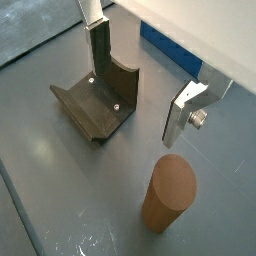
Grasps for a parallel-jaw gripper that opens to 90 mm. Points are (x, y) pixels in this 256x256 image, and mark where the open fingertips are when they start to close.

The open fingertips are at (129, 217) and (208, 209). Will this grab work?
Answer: Yes

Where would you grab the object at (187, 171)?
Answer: [[143, 169], [192, 222]]

